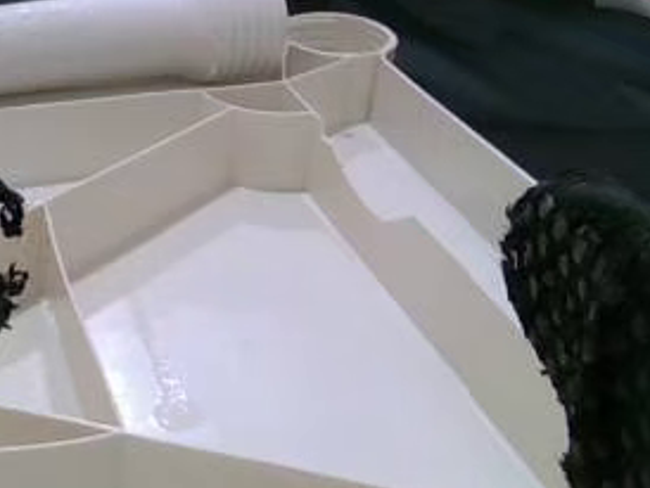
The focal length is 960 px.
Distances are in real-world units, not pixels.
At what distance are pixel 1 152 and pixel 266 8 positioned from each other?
0.125m

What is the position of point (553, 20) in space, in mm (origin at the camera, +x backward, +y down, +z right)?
(-562, -128, 128)

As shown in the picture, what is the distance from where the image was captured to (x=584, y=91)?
0.482m

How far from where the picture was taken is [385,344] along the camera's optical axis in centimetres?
29.4

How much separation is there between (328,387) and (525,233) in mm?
180

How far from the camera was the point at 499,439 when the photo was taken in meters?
0.266

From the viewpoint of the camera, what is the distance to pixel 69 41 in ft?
1.193

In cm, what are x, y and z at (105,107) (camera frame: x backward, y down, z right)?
(-36.4, -5.3, -8.4)

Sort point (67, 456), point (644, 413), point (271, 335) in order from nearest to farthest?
point (644, 413)
point (67, 456)
point (271, 335)

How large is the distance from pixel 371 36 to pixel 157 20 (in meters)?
0.116

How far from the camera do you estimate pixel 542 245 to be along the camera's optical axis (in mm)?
98

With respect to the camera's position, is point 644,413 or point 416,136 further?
point 416,136

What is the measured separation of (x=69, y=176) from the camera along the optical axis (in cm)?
35.2

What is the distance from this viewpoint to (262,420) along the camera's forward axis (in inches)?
10.28

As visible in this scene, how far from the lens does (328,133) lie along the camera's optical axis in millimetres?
405

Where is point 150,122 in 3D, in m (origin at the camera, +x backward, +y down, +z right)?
(-0.369, -0.048, -0.067)

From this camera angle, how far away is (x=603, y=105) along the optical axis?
470 millimetres

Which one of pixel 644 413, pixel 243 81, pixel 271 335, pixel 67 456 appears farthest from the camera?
pixel 243 81

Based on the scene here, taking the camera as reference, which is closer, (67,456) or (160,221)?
(67,456)

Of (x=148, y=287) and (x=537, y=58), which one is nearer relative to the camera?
(x=148, y=287)

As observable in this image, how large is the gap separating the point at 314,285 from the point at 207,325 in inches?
1.60
